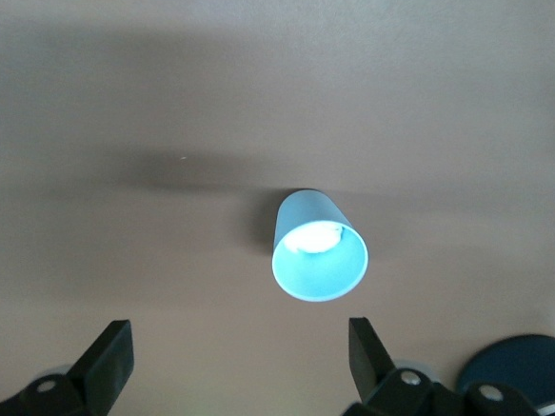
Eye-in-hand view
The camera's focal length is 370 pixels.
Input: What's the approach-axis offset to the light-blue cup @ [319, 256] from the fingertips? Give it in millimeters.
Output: 183 mm
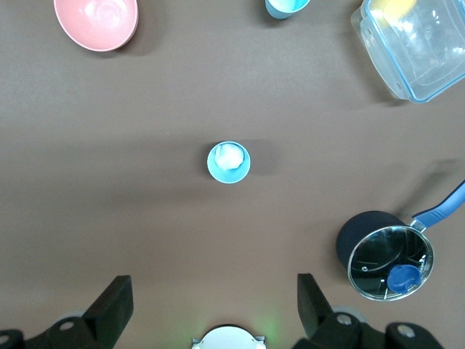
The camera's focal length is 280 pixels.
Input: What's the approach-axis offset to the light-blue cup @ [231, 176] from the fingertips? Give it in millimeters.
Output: 378 mm
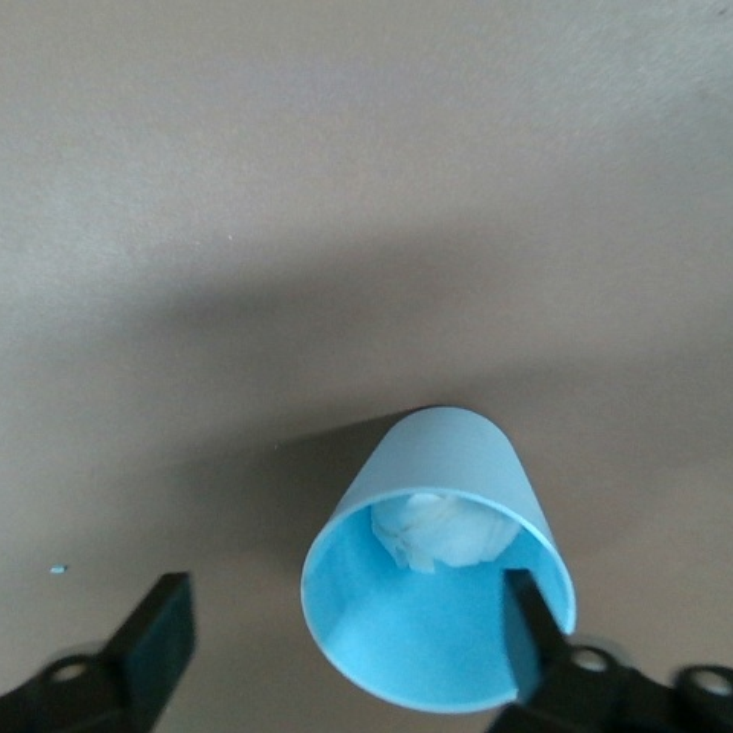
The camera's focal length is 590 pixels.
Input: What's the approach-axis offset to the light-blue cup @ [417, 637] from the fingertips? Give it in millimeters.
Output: 20 mm
